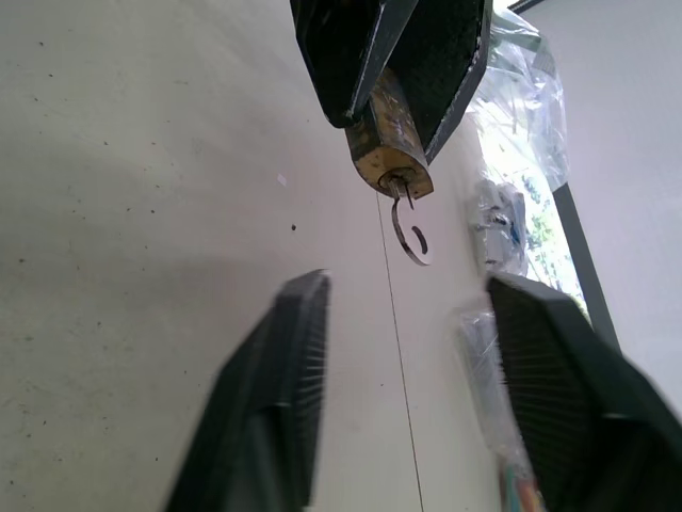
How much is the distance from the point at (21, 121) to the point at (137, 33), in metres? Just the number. 0.066
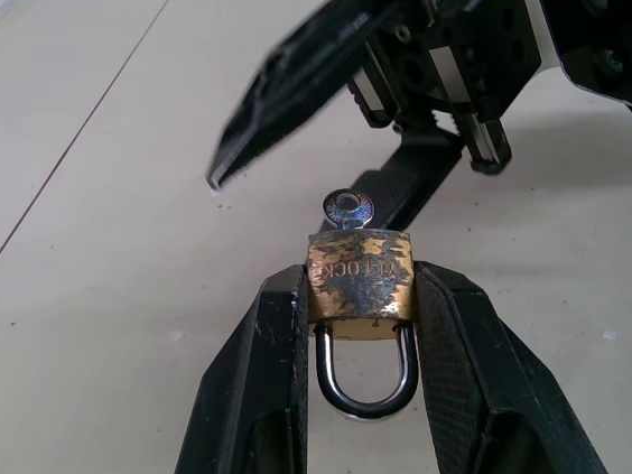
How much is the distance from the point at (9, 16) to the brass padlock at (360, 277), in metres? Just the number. 0.454
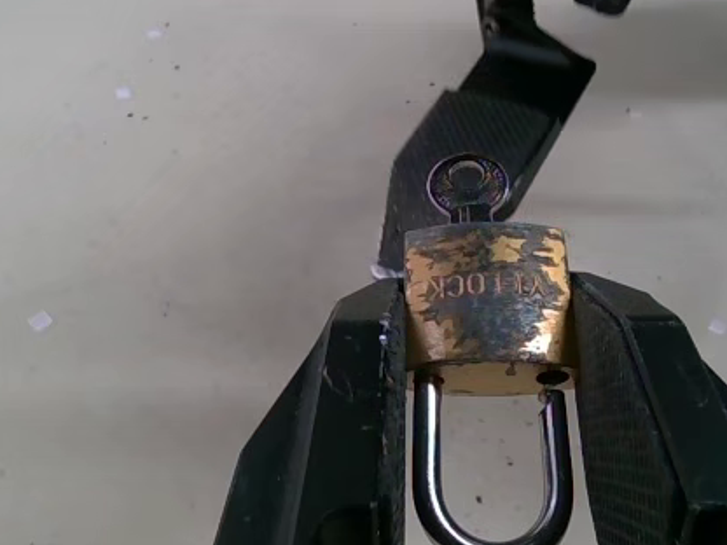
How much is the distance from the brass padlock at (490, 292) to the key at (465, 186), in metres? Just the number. 0.025
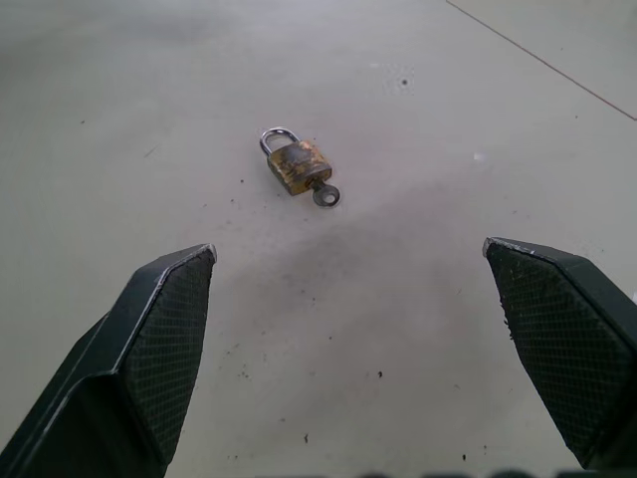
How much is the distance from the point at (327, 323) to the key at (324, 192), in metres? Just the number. 0.065
